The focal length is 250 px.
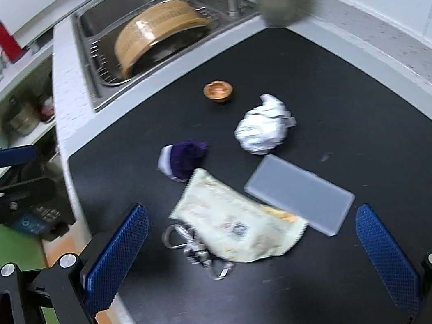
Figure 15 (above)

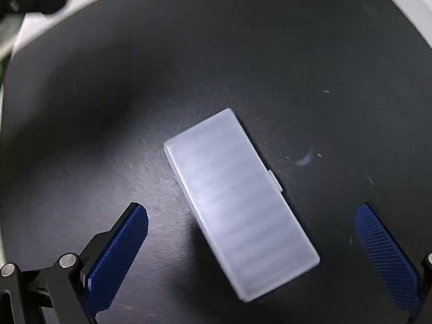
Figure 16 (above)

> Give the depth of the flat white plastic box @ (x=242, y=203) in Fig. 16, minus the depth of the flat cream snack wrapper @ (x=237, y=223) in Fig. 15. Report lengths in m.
-0.089 meters
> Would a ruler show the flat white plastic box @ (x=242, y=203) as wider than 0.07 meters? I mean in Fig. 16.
no
